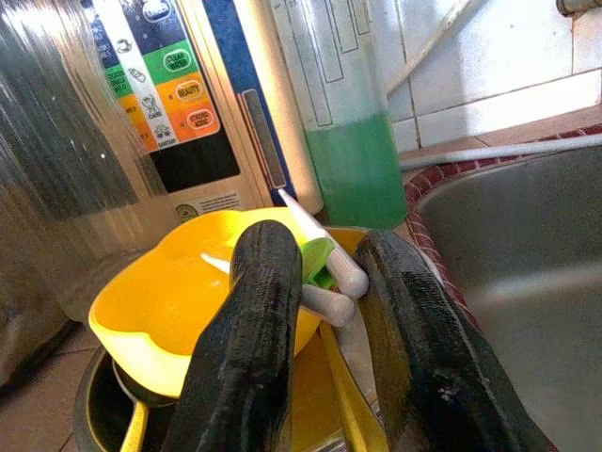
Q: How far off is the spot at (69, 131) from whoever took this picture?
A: Approx. 9.6 in.
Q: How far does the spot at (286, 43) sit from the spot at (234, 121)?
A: Approx. 2.4 in.
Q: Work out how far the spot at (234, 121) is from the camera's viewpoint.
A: Approx. 10.3 in.
